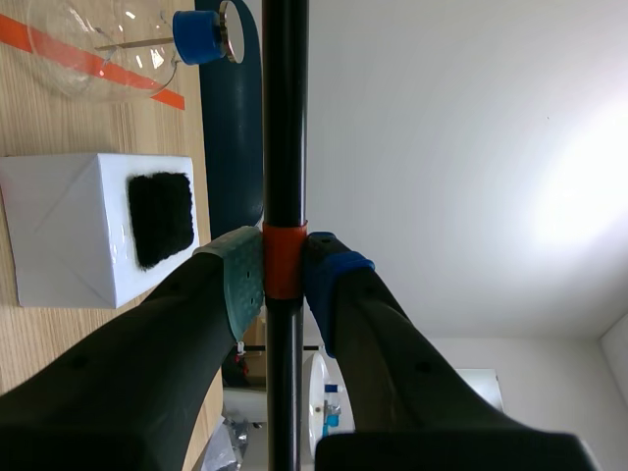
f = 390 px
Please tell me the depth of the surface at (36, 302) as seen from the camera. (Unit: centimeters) 28
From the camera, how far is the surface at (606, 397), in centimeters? 231
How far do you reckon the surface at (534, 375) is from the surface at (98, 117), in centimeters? 279
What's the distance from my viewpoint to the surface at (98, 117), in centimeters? 37
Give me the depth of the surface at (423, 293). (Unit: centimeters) 220
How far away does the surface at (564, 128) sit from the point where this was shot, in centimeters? 139
